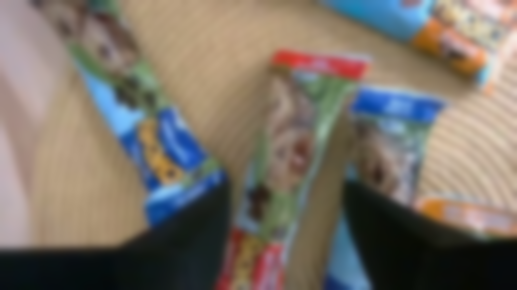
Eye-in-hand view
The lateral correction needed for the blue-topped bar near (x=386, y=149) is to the right.
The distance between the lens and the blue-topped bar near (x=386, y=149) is 0.11 m.
